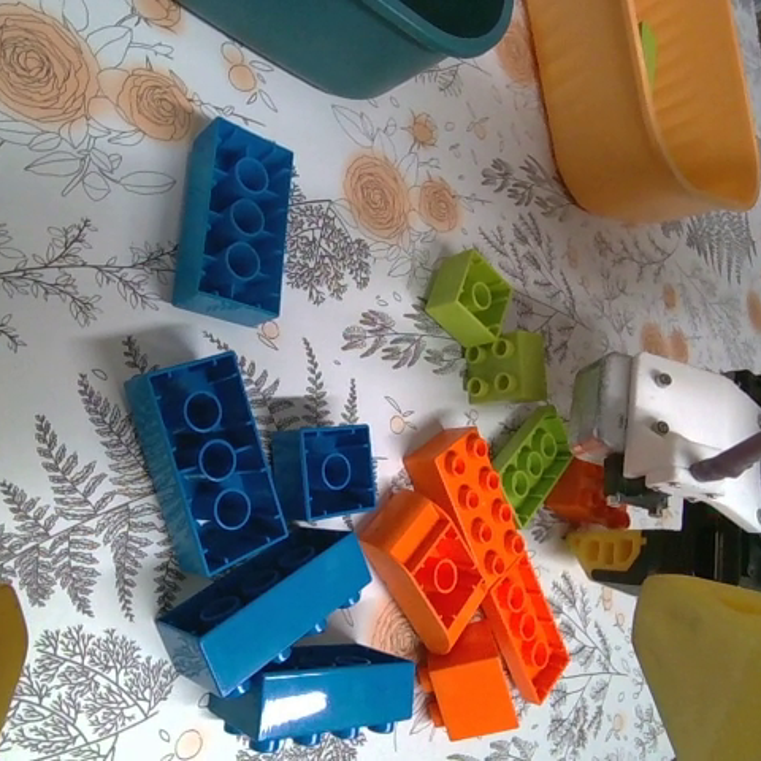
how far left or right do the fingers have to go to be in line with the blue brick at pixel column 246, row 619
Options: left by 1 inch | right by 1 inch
left by 1 inch
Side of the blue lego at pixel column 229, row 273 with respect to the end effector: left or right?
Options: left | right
left
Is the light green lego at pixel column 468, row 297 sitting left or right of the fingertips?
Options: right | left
right
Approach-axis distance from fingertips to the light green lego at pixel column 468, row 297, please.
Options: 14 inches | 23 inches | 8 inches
8 inches
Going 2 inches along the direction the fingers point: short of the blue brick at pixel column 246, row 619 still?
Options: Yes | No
Yes
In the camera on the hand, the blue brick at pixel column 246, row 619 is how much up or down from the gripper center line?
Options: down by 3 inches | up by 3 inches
down by 3 inches
